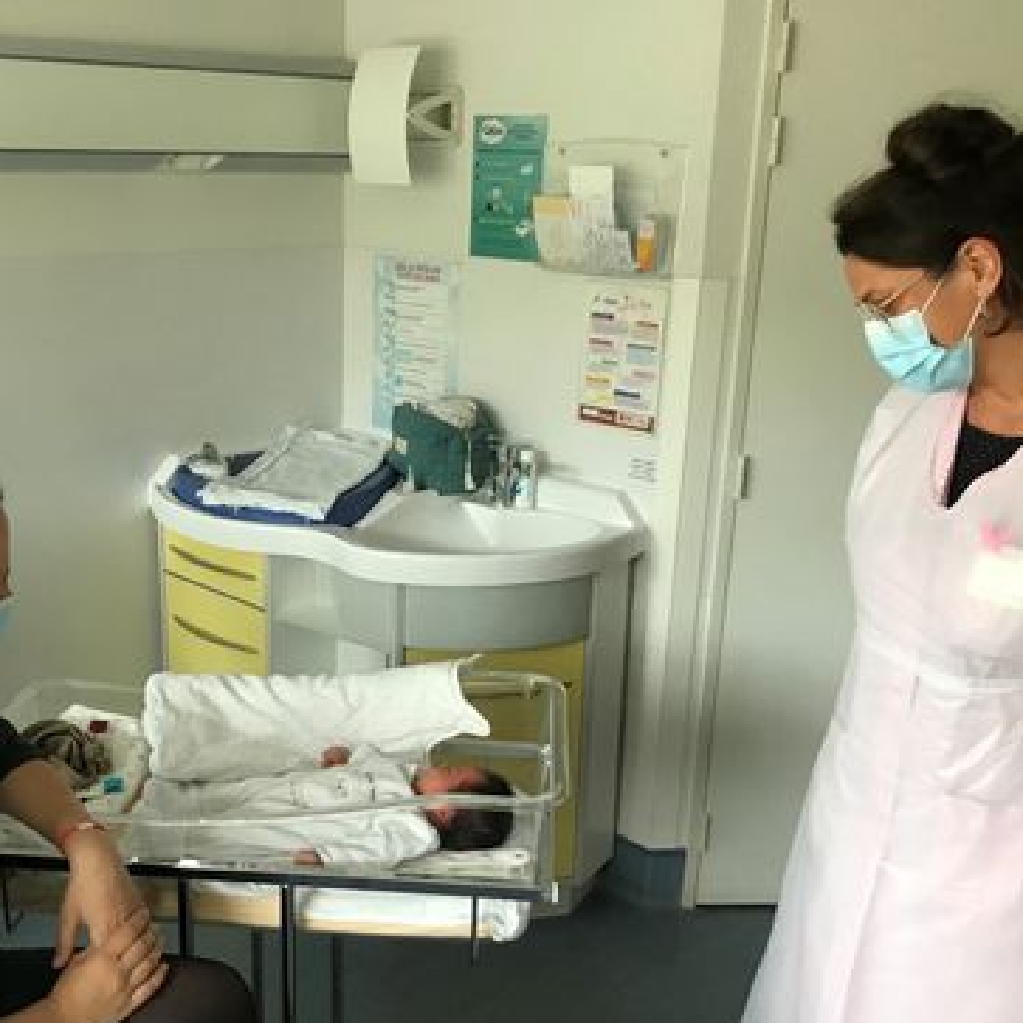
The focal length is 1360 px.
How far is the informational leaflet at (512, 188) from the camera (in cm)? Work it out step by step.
Opposite edges: (510, 114), (507, 260)
Physical size ~ 29.8 cm
Size in the image = sqrt((510 - 507)**2 + (260 - 114)**2) = 146 px
Depth = focal length * physical size / size in the image = 1360 * 29.8 / 146 = 277.6 cm
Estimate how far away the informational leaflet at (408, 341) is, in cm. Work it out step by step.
Opposite edges: (390, 253), (388, 430)
Physical size ~ 39.7 cm
Size in the image = sqrt((390 - 388)**2 + (430 - 253)**2) = 177 px
Depth = focal length * physical size / size in the image = 1360 * 39.7 / 177 = 305.0 cm
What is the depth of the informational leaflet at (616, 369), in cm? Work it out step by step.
Opposite edges: (628, 286), (616, 428)
Physical size ~ 27.9 cm
Size in the image = sqrt((628 - 616)**2 + (428 - 286)**2) = 143 px
Depth = focal length * physical size / size in the image = 1360 * 27.9 / 143 = 265.3 cm
